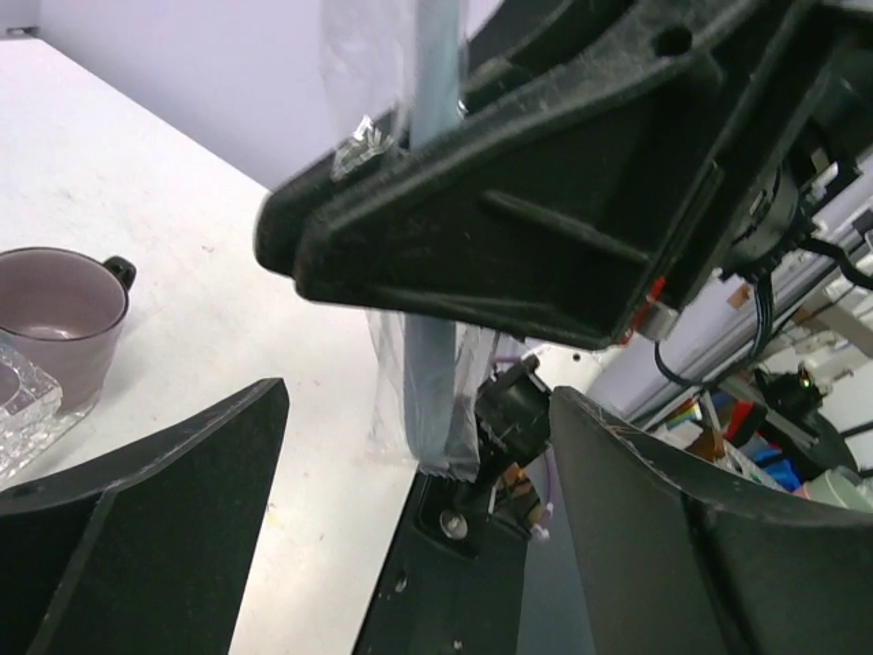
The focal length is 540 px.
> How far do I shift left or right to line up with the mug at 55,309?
left: 0.288 m
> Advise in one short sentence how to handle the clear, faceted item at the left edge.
Grip it gently and steadily, since it may be slippery or breakable.
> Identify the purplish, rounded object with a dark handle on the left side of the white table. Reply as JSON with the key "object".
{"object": "mug"}
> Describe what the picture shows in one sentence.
A black robotic gripper holds a blue item in clear plastic wrapping near a white table with a mug and a clear faceted object on it, with a cluttered workspace in the background.
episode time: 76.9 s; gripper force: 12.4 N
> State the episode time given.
76.9 s
